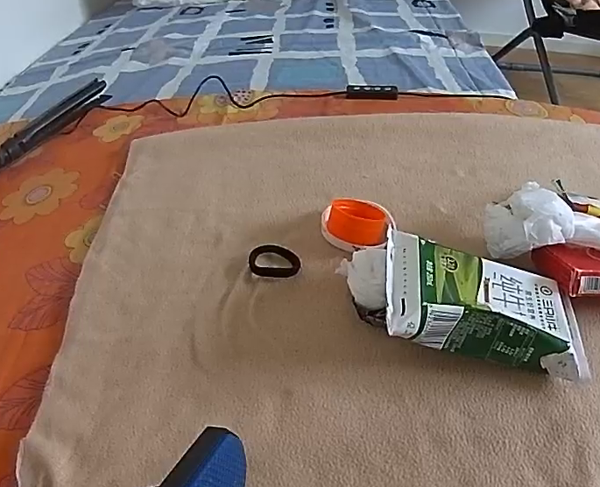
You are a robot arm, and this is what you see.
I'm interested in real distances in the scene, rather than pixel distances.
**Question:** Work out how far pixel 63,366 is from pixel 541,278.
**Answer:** Around 35.1 centimeters, point to point.

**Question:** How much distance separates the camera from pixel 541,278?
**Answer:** 35.2 centimeters from the camera.

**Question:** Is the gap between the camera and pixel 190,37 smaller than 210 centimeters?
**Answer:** Yep.

